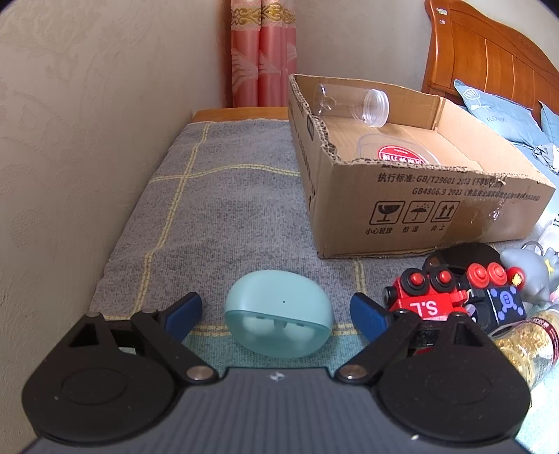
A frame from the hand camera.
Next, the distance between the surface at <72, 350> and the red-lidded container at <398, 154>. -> about 0.223 metres
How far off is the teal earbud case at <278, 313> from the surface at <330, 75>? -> about 1.357 metres
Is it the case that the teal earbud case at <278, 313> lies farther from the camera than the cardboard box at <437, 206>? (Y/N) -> N
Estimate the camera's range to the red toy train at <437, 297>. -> about 0.125 metres
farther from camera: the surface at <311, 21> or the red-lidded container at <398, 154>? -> the surface at <311, 21>
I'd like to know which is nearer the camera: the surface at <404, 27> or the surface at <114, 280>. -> the surface at <114, 280>
